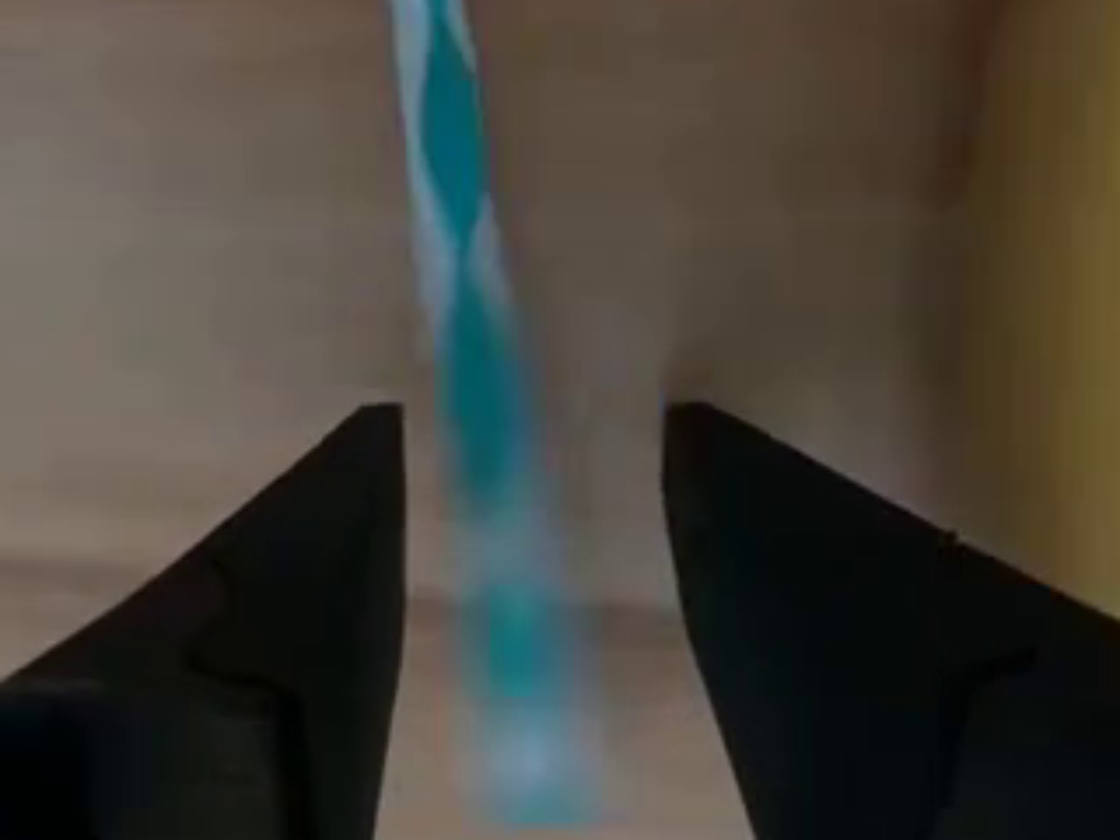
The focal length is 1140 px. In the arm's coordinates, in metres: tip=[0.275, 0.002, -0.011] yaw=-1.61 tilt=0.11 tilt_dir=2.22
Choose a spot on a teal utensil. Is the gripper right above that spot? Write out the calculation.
Teal utensil: at (463, 348)
Where the gripper would land: (547, 423)
Error right in the picture ≈ -0.008 m
Error up in the picture ≈ 0.008 m
Picture right, in the arm's axes = (cos(yaw), sin(yaw)) = (cos(-1.61), sin(-1.61)) = (-0.039, -0.999)
Picture up, in the arm's axes = (-sin(yaw), cos(yaw)) = (0.999, -0.039)
Move = error right × picture right + error up × picture up = -0.008 × (-0.039, -0.999) + 0.008 × (0.999, -0.039) = (0.008, 0.008) m
Goal = tip + move = (0.275, 0.002) + (0.008, 0.008) = (0.283, 0.010) m
Length of the move = √(0.008² + 0.008²) = 0.011 m
Lined up (within 0.02 m)? 0.011 < 0.02, so yes
